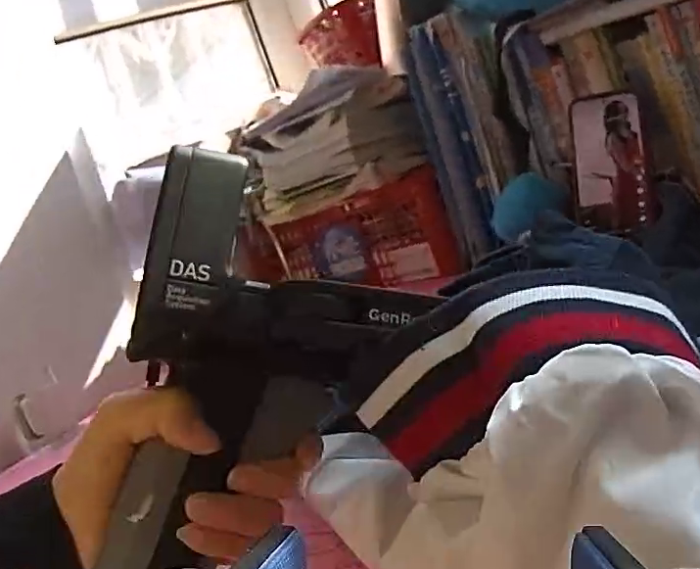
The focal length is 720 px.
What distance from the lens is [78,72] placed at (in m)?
0.993

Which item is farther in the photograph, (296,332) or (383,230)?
(383,230)

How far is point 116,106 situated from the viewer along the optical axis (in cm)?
103.4

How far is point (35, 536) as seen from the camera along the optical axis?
282 mm

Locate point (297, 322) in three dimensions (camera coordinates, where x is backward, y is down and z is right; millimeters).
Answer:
(-259, 13, -19)

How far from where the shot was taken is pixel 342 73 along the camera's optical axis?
833mm

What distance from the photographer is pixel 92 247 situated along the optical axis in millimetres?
955

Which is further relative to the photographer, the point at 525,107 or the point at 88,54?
the point at 88,54

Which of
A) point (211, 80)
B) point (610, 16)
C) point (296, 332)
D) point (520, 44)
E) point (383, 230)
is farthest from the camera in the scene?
point (211, 80)

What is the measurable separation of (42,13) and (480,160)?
2.147 feet

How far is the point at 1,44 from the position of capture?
0.890m

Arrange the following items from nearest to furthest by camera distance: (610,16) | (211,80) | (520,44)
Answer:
(610,16) → (520,44) → (211,80)

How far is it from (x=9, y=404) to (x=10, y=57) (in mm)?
462

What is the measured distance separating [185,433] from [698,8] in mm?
604

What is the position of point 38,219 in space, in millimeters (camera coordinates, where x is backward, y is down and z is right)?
(-909, -92, -413)

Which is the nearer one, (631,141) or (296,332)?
(296,332)

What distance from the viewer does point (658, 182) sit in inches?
27.05

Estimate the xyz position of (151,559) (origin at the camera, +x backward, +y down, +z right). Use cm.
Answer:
(-26.3, 10.4, -7.9)

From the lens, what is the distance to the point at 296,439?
10.71 inches

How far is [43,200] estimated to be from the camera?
91.7 centimetres

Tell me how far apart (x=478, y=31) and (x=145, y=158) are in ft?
1.732

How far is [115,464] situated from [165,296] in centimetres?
7.3

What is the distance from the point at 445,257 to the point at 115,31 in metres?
0.620
